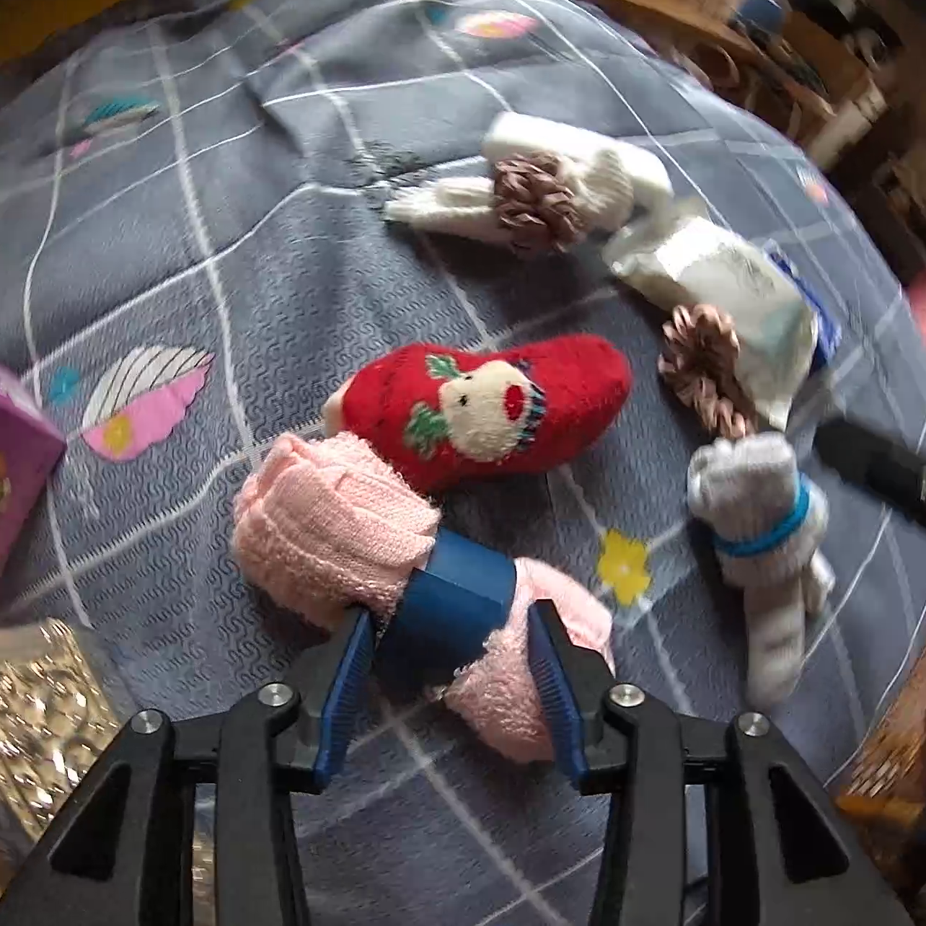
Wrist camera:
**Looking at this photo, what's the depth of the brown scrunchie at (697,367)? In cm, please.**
about 16.5 cm

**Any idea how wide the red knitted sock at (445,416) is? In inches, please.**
about 1.5 in

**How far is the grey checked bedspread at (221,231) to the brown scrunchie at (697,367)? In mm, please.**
about 227 mm

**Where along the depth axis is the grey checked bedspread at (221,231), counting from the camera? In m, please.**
about 0.164 m

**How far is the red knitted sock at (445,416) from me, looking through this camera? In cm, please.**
about 12.6 cm

